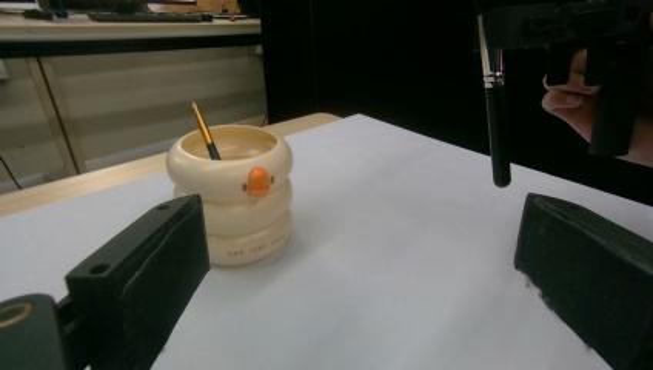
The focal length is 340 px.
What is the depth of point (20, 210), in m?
0.37
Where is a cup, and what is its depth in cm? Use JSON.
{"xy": [241, 184], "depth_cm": 24.5}
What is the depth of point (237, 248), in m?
0.27
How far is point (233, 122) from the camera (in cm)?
183.5
